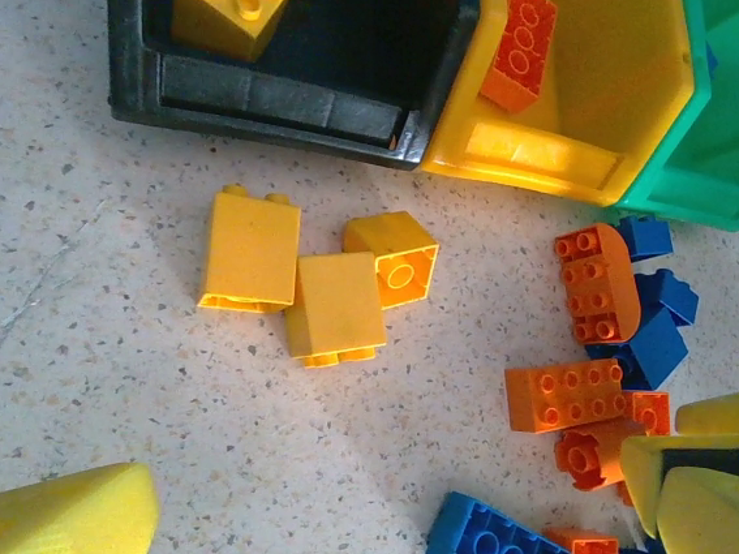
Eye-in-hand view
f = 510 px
[request] If the left and right halves of the photo were swapped, would the orange lego at [557, 396] end up in the right half?
[reply] no
[request] In the camera image, which way does the gripper travel when it goes straight from the orange lego at [557, 396] over to the small yellow lego at [403, 247]: right or left?
[reply] left
